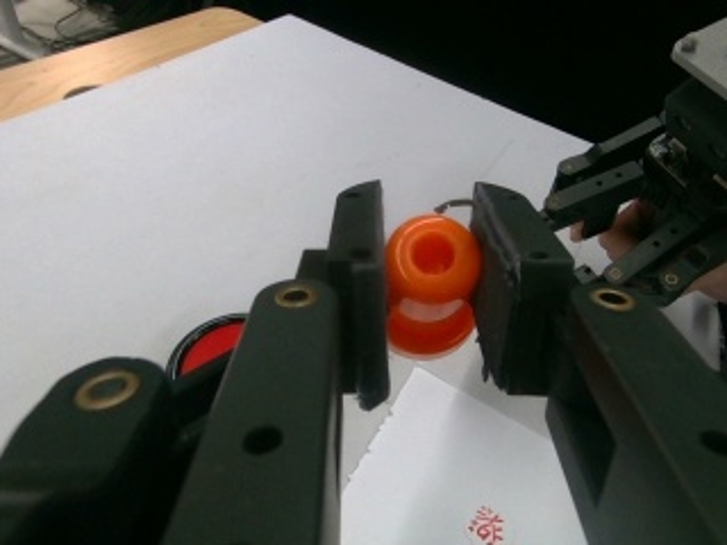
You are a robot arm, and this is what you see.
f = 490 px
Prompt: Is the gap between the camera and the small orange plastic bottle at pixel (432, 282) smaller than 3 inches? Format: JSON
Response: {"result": false}

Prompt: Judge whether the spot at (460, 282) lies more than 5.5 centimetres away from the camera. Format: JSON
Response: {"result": true}

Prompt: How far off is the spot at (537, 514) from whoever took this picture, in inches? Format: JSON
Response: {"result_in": 8.6}

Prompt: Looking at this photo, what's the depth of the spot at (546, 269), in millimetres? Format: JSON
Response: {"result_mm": 77}

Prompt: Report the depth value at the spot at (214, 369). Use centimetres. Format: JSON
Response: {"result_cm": 7.8}

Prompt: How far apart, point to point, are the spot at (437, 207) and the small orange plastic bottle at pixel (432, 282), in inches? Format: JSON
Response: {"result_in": 10.8}

